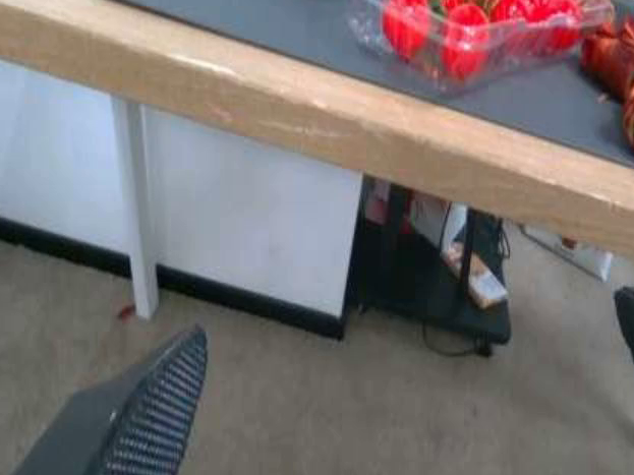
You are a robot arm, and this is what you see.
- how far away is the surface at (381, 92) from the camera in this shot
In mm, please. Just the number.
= 245
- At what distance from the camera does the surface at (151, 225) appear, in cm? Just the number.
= 104.2
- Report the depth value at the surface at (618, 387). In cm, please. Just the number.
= 118.8
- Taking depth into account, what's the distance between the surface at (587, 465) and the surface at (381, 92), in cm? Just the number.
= 105.0
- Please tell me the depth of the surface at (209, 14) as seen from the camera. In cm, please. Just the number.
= 26.7
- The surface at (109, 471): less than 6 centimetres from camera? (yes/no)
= No.
